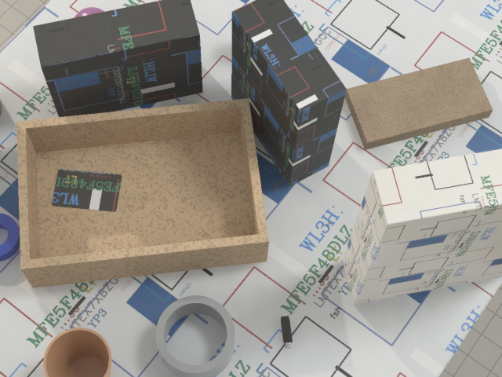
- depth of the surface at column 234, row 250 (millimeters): 1141
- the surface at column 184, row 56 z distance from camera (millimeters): 1195
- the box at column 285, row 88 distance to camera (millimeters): 1057
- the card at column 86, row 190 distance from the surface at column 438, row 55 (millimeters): 533
